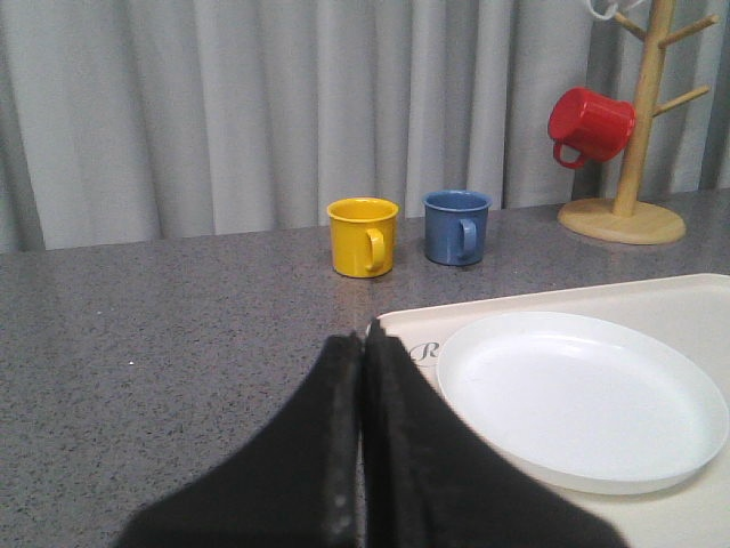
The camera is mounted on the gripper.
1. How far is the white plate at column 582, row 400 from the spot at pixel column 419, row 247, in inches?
12.6 in.
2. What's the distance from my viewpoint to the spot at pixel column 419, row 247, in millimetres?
683 mm.
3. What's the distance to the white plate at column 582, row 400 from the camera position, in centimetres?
39.6 cm.
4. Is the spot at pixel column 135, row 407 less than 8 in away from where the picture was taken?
No.
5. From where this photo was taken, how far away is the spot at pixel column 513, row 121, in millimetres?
786 mm.
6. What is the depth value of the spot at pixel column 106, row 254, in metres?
0.671 m.
